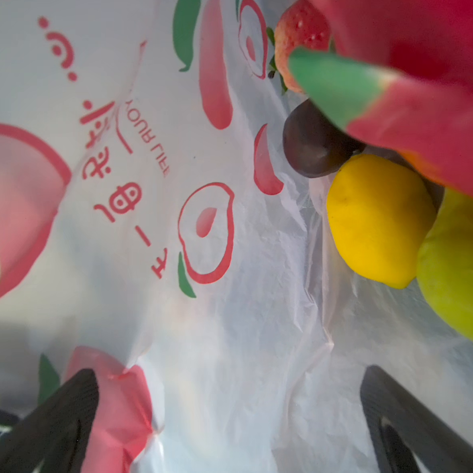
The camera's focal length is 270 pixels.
- By how much, and which way, is the small yellow fruit at pixel (381, 212) off to the side of the gripper, in metres?
- Right: 0.084 m
- If the hand keeps moving straight where it points, how far until the fingertips are level with the small yellow fruit at pixel (381, 212), in metres?
- 0.067 m
